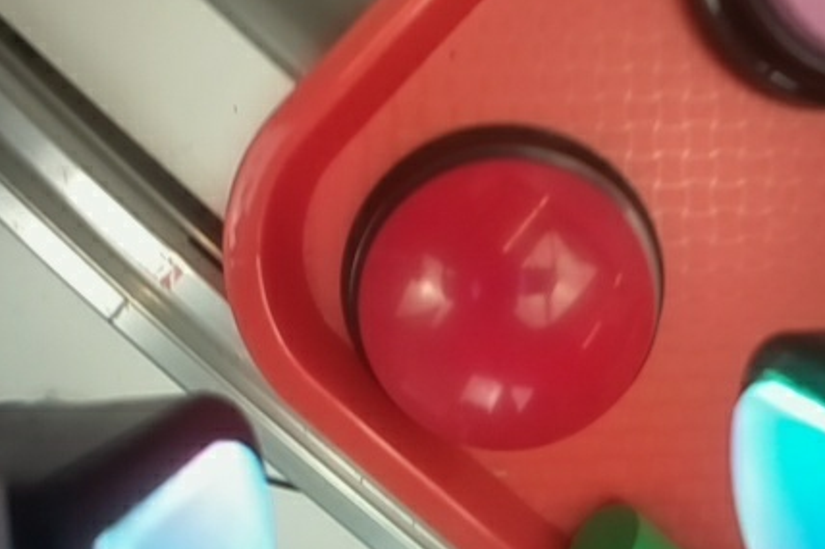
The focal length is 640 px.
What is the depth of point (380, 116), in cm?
17.0
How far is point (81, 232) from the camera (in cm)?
15.9
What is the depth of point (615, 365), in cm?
14.5
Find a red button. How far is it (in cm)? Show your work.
Location: (504, 287)
Edge pixels: (349, 290), (660, 290)
Size in pixels = 660 - 349 = 311 px
Real size ≈ 7.1 cm
Depth = focal length · real size / size in pixels = 640 · 7.1 / 311 = 14.6 cm
